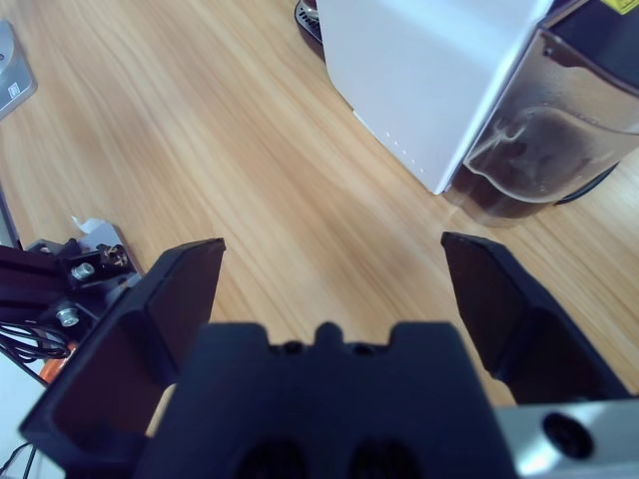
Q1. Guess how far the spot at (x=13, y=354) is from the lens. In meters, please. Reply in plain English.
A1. Measured from the camera, the spot at (x=13, y=354) is 0.234 m away.

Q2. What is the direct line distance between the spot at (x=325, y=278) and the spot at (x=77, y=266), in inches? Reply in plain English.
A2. As the crow flies, the spot at (x=325, y=278) to the spot at (x=77, y=266) is 9.0 in.

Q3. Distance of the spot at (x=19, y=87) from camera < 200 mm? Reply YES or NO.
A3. NO.

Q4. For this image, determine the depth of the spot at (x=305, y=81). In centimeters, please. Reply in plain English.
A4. Seen from the camera, the spot at (x=305, y=81) lies at a depth of 33.2 cm.

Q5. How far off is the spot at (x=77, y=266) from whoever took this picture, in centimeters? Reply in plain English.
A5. The spot at (x=77, y=266) appears at a camera distance of 27.0 cm.

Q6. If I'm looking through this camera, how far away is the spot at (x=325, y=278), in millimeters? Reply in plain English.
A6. Relative to the camera, the spot at (x=325, y=278) sits at a depth of 278 mm.

